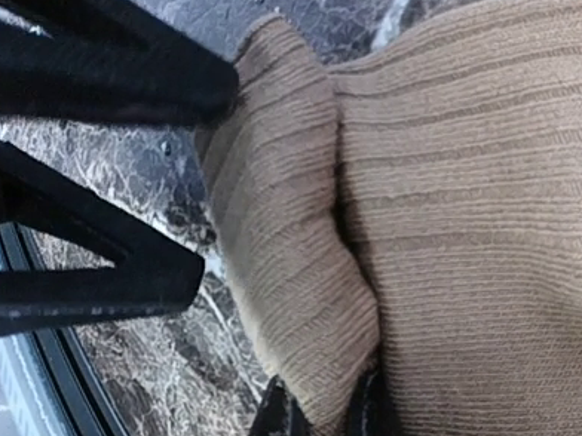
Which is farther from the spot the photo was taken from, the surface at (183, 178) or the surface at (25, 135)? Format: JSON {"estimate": "surface at (25, 135)"}
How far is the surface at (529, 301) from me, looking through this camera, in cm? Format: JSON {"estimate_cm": 7.0}
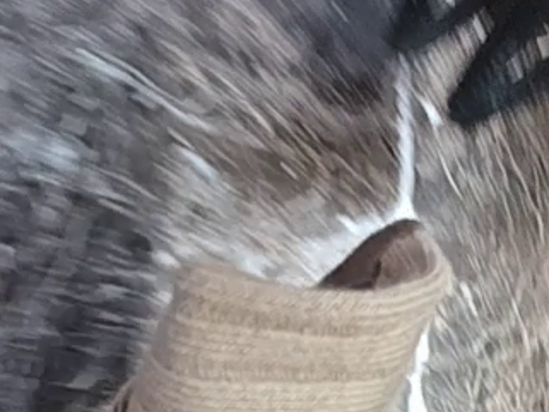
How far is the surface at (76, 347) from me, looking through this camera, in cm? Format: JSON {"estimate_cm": 17.9}
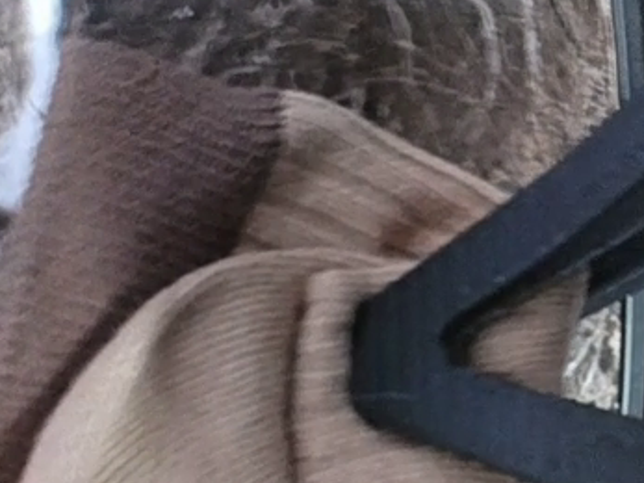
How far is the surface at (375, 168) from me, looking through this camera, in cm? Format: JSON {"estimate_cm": 9.4}
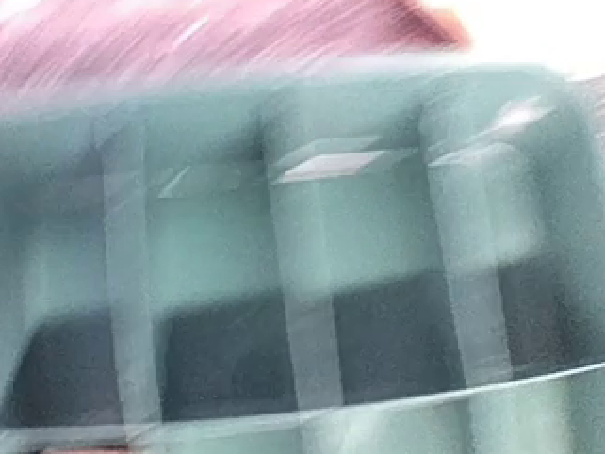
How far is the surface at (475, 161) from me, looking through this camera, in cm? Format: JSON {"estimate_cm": 30.1}
